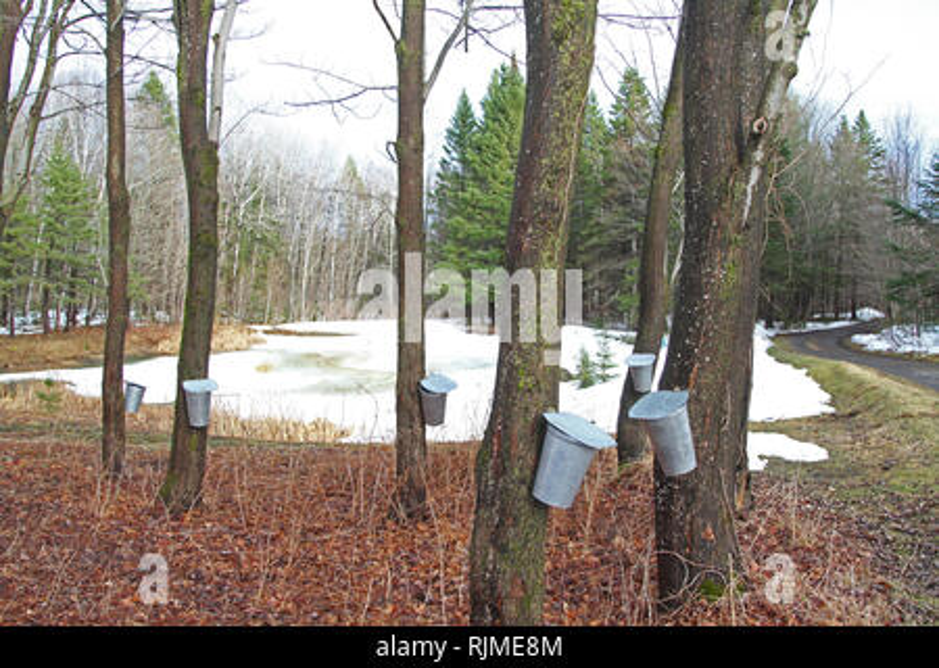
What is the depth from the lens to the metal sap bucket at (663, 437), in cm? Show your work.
Edge pixels: (666, 390), (667, 476)
Physical size across the line of sight: about 32.6 cm
Apparent size = sqrt((667 - 666)^2 + (476 - 390)^2) = 86 px
Focal length: about 630 px
Depth = focal length * physical size / apparent size = 630 * 32.6 / 86 = 238.8 cm
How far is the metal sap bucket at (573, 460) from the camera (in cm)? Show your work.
Edge pixels: (574, 414), (561, 509)
Physical size across the line of sight: about 31.5 cm
Apparent size = sqrt((574 - 561)^2 + (509 - 414)^2) = 96 px
Depth = focal length * physical size / apparent size = 630 * 31.5 / 96 = 206.7 cm
